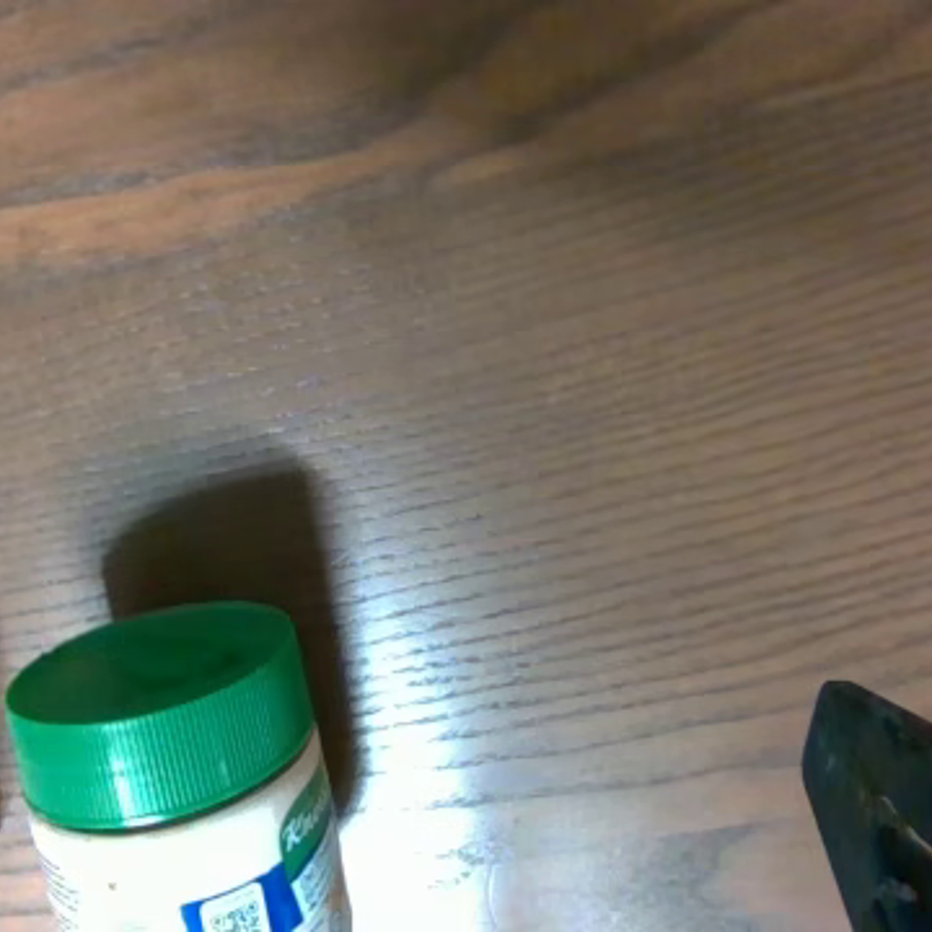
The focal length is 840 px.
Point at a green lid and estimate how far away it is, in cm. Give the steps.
Pixel: (161, 715)
Edges: (17, 747), (303, 686)
Size in pixels = √((303 − 17)² + (747 − 686)²) = 292 px
Actual size ≈ 5.9 cm
Distance = focal length × actual size / size in pixels = 840 × 5.9 / 292 = 17.0 cm
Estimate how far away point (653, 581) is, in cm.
21.4
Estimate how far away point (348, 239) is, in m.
0.203
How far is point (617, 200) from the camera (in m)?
0.197
